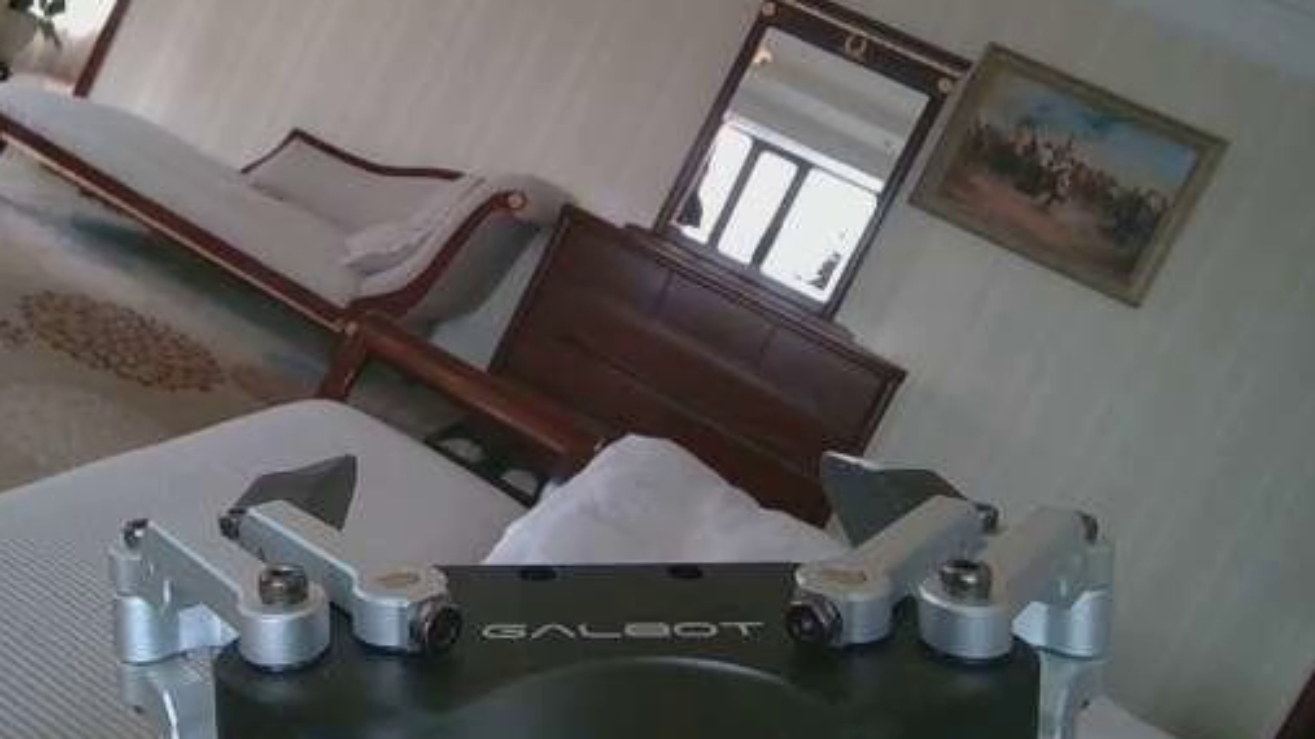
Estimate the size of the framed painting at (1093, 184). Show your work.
Real size ≈ 78.5 cm
Opposite edges: (950, 118), (1181, 225)
Size in the image = √((1181 - 950)² + (225 - 118)²) = 255 px
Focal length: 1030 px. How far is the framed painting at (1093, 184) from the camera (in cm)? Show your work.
Depth = focal length · real size / size in the image = 1030 · 78.5 / 255 = 317.1 cm
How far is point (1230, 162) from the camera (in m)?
3.216
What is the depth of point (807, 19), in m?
3.439
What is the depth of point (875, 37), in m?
3.390
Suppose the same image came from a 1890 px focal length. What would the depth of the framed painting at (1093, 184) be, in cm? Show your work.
Depth = focal length · real size / size in the image = 1890 · 78.5 / 255 = 581.8 cm
